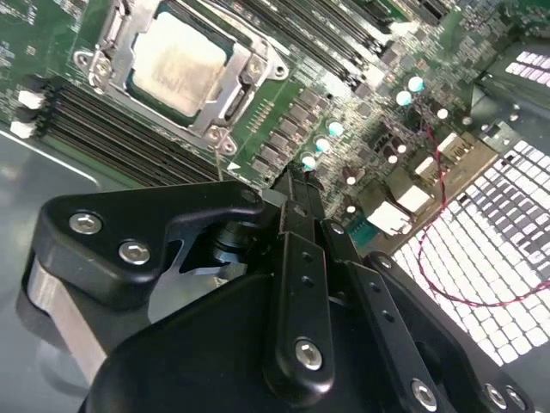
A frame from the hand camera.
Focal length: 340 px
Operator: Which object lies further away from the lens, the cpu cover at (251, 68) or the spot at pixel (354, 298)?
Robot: cpu cover at (251, 68)
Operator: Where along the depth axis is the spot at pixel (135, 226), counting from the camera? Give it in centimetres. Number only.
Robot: 7.6
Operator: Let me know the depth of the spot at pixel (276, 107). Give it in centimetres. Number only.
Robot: 20.0
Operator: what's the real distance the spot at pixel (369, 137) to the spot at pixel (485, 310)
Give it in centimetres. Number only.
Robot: 11.3
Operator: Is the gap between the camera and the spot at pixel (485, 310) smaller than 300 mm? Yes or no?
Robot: Yes.
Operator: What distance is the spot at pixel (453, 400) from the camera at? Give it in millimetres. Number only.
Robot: 80
